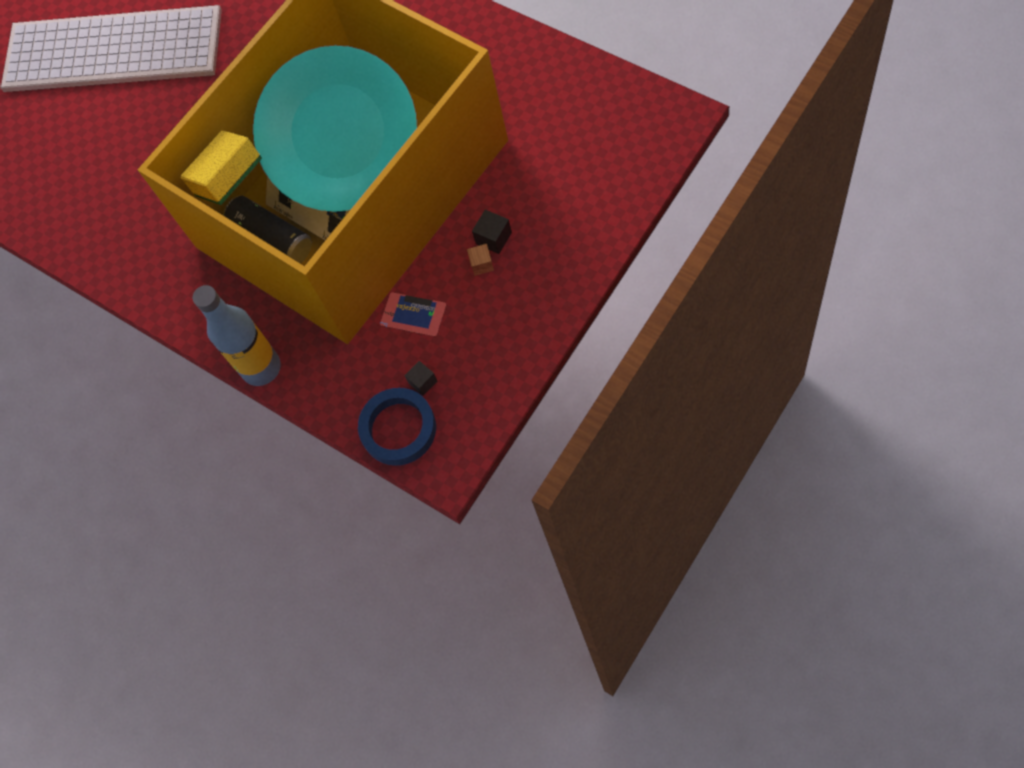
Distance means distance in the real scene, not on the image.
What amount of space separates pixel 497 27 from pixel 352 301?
54.4cm

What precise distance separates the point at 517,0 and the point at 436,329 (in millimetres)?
1510

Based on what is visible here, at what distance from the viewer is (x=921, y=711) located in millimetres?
2300

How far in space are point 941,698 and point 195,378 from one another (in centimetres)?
166.3

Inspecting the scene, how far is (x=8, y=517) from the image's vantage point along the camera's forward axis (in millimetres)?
2678

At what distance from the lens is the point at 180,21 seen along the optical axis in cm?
203.5

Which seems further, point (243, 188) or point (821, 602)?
point (821, 602)

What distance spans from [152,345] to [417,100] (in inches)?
44.76

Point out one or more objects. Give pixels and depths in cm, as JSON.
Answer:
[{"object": "bottle", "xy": [237, 338], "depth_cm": 165.5}]

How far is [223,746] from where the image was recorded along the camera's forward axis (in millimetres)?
2436

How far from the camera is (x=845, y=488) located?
8.119 feet

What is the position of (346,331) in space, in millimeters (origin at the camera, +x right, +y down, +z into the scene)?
(-235, -74, 1770)

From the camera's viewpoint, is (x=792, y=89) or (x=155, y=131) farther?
(x=792, y=89)

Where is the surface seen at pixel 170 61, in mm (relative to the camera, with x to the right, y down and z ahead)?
(-549, -518, 2007)

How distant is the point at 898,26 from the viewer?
112.73 inches

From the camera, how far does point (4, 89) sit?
80.27 inches

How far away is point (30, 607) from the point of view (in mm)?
2595

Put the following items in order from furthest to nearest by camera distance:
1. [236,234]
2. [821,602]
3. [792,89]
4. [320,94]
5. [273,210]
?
[792,89]
[821,602]
[273,210]
[320,94]
[236,234]
